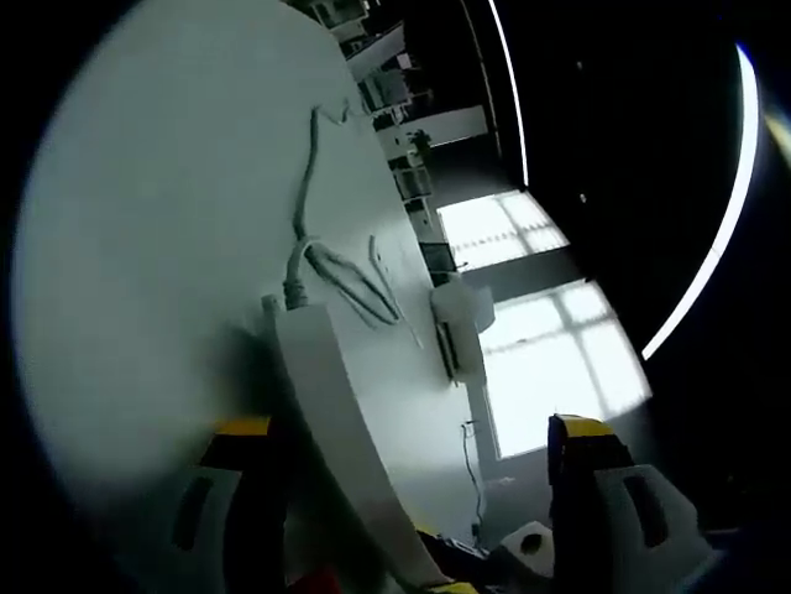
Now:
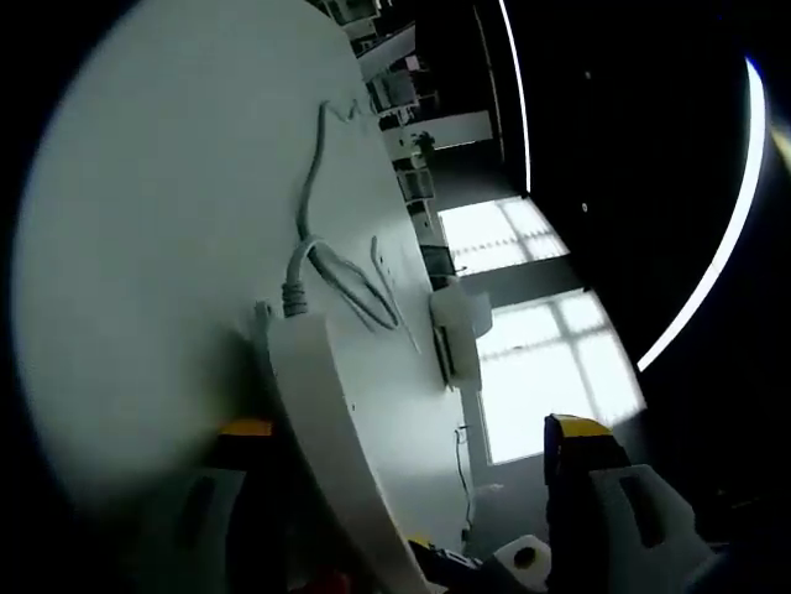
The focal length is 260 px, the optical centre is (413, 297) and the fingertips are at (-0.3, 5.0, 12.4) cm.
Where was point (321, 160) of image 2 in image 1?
[316, 162]
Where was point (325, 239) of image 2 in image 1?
[321, 239]
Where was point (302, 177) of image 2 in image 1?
[298, 180]
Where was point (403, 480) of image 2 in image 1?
[411, 477]
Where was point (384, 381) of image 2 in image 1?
[388, 378]
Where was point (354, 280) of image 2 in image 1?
[351, 277]
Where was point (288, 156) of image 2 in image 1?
[283, 161]
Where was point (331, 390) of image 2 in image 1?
[339, 381]
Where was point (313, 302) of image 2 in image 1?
[313, 296]
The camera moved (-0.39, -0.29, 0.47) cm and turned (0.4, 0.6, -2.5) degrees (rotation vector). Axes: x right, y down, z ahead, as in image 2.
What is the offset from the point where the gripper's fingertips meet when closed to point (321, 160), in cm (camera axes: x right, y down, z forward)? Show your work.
Match in image 1: (316, 162)
Lens distortion: too large to triangulate
Estimated depth ≈ 23.1 cm
Right of the camera ≈ -9.5 cm
Down from the camera ≈ -14.2 cm
Offset = (right, down, depth) - fingertips = (-9.5, -14.2, 23.1) - (-0.3, 5.0, 12.4) = (-9.2, -19.2, 10.7) cm
Between the fingers? no
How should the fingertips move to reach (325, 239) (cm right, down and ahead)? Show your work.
Match in image 1: (321, 239)
Lens distortion: small
Without the rotation = (321, 239) rotated by (-0.4, -0.6, 2.5) degrees = (321, 237)
Parallax in x = 321 - 325 = -4 px, too small to triangulate
Estimated depth ≈ 22.4 cm
Right of the camera ≈ -8.0 cm
Down from the camera ≈ -5.3 cm
Offset = (right, down, depth) - fingertips = (-8.0, -5.3, 22.4) - (-0.3, 5.0, 12.4) = (-7.7, -10.3, 10.0) cm
Between the fingers? no
